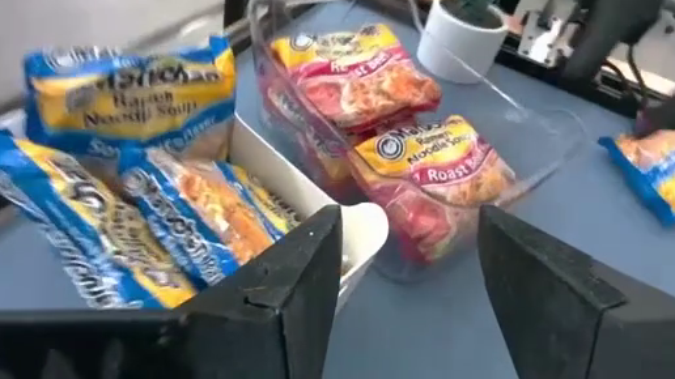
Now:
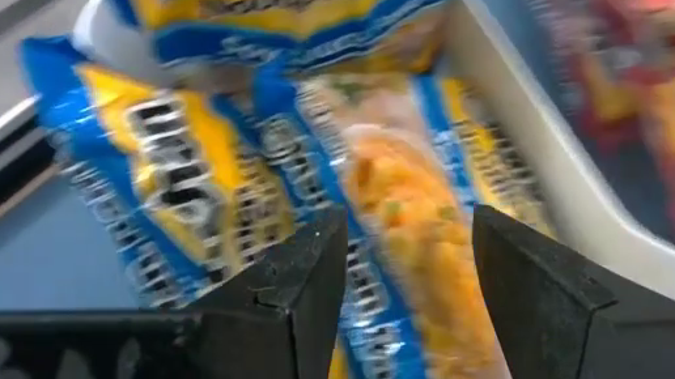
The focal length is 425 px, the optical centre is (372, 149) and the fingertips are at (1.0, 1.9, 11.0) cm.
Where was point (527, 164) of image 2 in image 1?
[290, 206]
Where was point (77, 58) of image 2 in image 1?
[14, 137]
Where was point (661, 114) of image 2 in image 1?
[356, 165]
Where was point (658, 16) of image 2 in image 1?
[335, 118]
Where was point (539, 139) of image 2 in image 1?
[296, 189]
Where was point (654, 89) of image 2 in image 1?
[348, 154]
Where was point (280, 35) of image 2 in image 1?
[129, 136]
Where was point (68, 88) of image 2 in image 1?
[8, 149]
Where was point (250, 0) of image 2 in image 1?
[115, 115]
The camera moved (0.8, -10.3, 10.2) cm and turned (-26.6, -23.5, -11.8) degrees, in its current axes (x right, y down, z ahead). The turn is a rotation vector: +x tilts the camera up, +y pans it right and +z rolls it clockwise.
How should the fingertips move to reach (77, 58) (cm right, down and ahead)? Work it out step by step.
Match in image 1: (14, 137)
Lens distortion: small
With the camera's turn undone = (14, 137) rotated by (26.6, 23.5, 11.8) degrees = (244, -108)
Shift in x = 244 - 77 = 167 px
Pixels from centre = 244 - 372 = -128 px
Depth = (focal length * move right - pixels from centre * move ahead) / shift = (425 * 0.8 - (-128) * 10.2) / 167 = (340 - (-1305.6)) / 167 = 1645.6 / 167 = 9.9 cm
Right of the camera = (x - centre x) * depth / focal length = (77 - 372) * 9.9 / 425 = -6.9 cm
Down from the camera = (y - centre y) * depth / focal length = (58 - 149) * 9.9 / 425 = -2.1 cm
From the fingertips = (right, down, depth) - fingertips = (-6.9, -2.1, 9.9) - (1.0, 1.9, 11.0) = (-7.9, -4.0, -1.1) cm
Between the fingers? no
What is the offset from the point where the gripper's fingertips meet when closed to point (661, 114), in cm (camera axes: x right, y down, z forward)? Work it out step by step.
Match in image 1: (356, 165)
Lens distortion: small
With the camera's turn undone = (356, 165) rotated by (26.6, 23.5, 11.8) degrees = (568, -36)
Shift in y = -36 - 114 = -150 px
Pixels from centre = -36 - 149 = -185 px
Depth = (focal length * move down - pixels from centre * move ahead) / shift = (425 * (-10.3) - (-185) * 10.2) / (-150) = (-4377.5 - (-1887)) / (-150) = -2490.5 / (-150) = 16.6 cm
Right of the camera = (x - centre x) * depth / focal length = (661 - 372) * 16.6 / 425 = 11.3 cm
Down from the camera = (y - centre y) * depth / focal length = (114 - 149) * 16.6 / 425 = -1.4 cm
From the fingertips = (right, down, depth) - fingertips = (11.3, -1.4, 16.6) - (1.0, 1.9, 11.0) = (10.3, -3.3, 5.6) cm
Between the fingers? no
